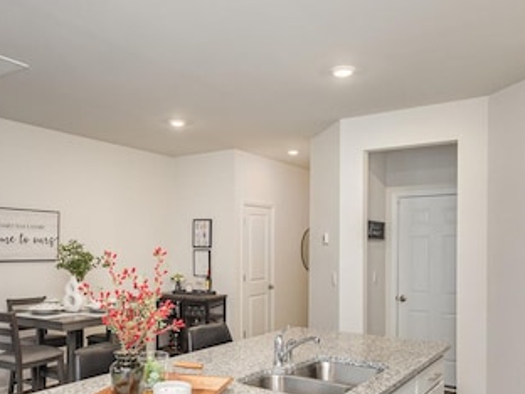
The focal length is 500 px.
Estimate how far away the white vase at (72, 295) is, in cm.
453.9
